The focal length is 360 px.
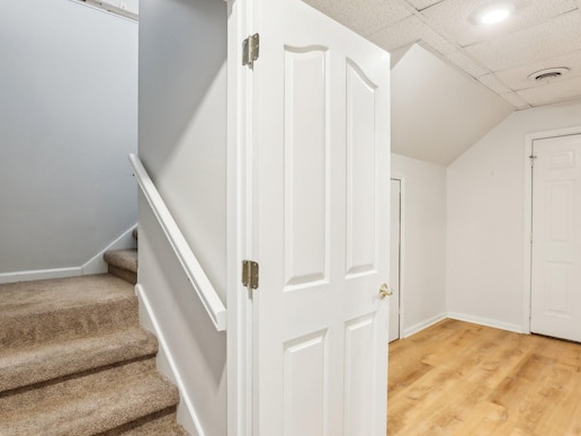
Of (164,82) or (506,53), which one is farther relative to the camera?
(506,53)

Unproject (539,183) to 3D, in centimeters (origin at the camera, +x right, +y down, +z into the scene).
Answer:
(254, -36, 389)

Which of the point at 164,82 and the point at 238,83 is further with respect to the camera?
the point at 164,82

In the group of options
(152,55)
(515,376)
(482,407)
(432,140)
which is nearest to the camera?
(152,55)

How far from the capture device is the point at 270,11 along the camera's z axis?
1.24 meters

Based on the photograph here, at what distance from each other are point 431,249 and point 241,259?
11.3 feet

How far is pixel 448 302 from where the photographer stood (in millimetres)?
4498

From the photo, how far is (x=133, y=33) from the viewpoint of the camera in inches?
123

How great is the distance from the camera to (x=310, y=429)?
4.58 feet

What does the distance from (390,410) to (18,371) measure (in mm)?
2111

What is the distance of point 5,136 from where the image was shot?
2.52 m

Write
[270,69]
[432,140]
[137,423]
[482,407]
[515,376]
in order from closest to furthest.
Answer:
[270,69]
[137,423]
[482,407]
[515,376]
[432,140]

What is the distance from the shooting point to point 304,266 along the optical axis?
4.45 feet

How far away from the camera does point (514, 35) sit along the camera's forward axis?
2.39 m

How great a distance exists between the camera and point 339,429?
4.99 feet

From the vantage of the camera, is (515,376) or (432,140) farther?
(432,140)

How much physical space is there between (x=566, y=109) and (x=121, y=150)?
427 centimetres

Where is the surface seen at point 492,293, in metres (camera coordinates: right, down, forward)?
(2.24, 0.84, 4.18)

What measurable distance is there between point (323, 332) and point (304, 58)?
107 cm

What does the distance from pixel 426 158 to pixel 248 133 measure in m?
3.22

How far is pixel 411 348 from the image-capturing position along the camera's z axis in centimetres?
345

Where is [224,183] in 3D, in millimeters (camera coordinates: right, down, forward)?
(-260, -136, 1383)

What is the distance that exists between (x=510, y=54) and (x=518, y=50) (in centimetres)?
7
